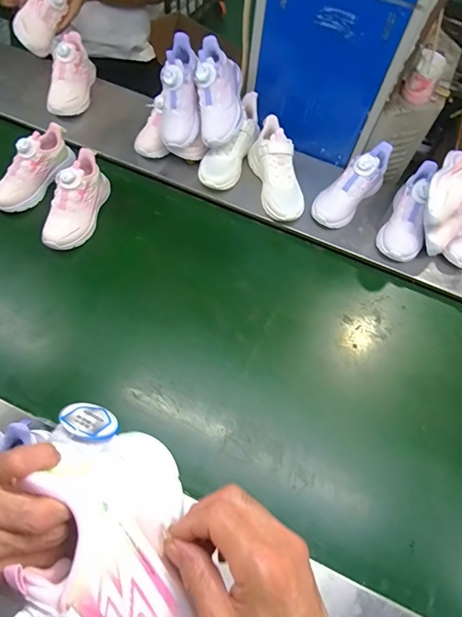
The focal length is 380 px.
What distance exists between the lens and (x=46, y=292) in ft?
2.56

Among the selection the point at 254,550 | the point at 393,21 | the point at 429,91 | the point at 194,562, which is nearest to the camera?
the point at 254,550

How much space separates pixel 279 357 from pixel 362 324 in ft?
0.65

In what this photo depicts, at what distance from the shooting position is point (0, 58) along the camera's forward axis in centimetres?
107.0

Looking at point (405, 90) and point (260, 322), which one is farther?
point (405, 90)

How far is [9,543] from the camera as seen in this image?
0.790 feet

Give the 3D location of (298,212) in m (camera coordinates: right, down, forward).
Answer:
(0.147, -0.209, 0.838)

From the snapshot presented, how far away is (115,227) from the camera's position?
2.829 feet

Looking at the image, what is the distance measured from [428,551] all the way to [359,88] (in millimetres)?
875

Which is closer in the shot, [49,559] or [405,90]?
[49,559]

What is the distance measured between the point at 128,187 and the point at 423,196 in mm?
657

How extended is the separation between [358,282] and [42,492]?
73.3cm

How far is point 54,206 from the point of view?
2.624 ft

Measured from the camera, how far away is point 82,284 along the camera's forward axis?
2.578 feet

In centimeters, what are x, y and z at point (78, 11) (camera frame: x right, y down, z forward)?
(-42.4, -82.5, 107.0)

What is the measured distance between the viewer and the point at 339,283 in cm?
82.5

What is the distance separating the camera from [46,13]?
3.251ft

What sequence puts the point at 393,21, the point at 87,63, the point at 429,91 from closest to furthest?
the point at 393,21, the point at 429,91, the point at 87,63

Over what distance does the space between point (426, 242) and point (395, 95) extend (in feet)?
1.21

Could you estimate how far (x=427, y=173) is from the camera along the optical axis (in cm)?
84.3

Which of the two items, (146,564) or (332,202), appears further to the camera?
(332,202)

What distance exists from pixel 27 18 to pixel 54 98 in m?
0.23

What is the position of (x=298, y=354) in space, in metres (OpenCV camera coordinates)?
(0.133, 0.090, 0.758)
